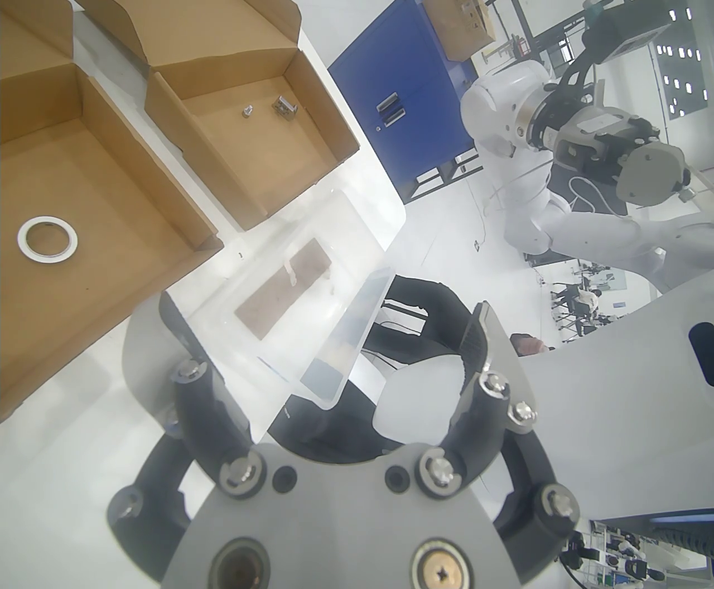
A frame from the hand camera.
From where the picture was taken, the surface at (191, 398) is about 3 inches away.
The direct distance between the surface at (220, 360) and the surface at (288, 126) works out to 18 inches.
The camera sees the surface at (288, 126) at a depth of 21 inches.
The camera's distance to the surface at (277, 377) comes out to 16 inches.
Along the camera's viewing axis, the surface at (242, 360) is 15 inches out.
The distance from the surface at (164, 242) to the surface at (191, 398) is 13 inches.
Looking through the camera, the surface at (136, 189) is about 13 inches away.
